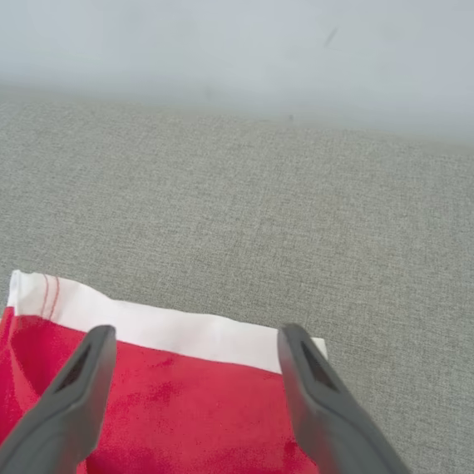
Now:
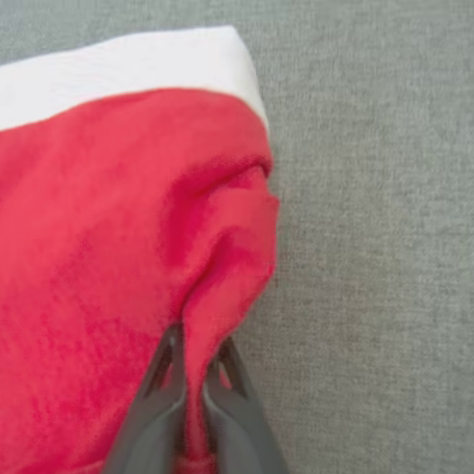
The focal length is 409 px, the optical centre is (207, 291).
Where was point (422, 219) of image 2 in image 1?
[411, 433]
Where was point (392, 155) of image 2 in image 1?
[397, 384]
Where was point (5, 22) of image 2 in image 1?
[132, 197]
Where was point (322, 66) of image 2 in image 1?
[358, 308]
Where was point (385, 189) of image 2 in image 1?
[390, 406]
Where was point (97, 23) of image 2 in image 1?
[205, 225]
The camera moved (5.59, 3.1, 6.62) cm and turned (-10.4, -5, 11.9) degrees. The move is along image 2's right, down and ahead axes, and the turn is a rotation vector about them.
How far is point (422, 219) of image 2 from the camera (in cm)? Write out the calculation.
Match in image 1: (411, 433)
Lens distortion: small
Without the rotation = (411, 433) rotated by (10.4, 5, -11.9) degrees = (467, 311)
Shift in y = 311 - 219 = 92 px
Pixels from centre = 311 - 291 = 20 px
Depth = (focal length × move down - pixels from centre × move ahead) / shift = (409 × 3.1 - 20 × 6.62) / 92 = (1267.9 - 132.4) / 92 = 1135.5 / 92 = 12.3 cm
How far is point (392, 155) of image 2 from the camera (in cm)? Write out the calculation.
Match in image 1: (397, 384)
Lens distortion: small
Without the rotation = (397, 384) rotated by (10.4, 5, -11.9) degrees = (447, 265)
Shift in y = 265 - 155 = 110 px
Pixels from centre = 265 - 291 = -26 px
Depth = (focal length × move down - pixels from centre × move ahead) / shift = (409 × 3.1 - (-26) × 6.62) / 110 = (1267.9 - (-172.12)) / 110 = 1440.02 / 110 = 13.1 cm
